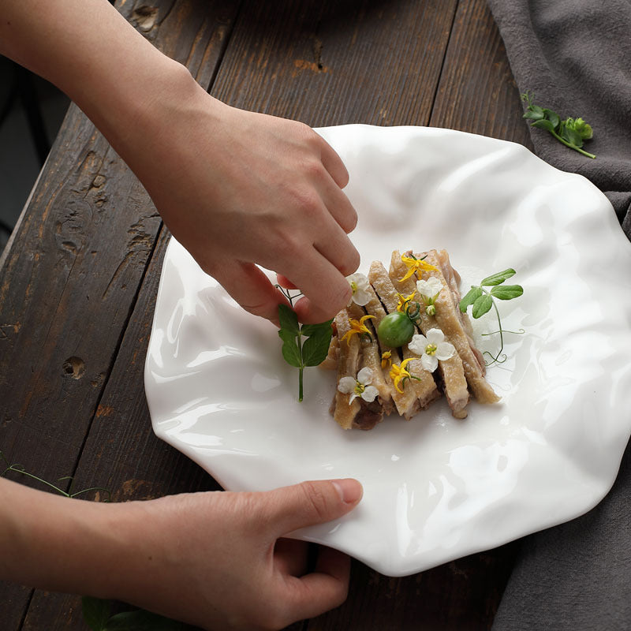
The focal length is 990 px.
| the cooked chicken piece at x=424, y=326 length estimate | 10 centimeters |
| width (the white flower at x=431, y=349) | 3 centimeters |
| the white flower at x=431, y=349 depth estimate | 57 centimeters |
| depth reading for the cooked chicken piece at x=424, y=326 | 59 centimeters |
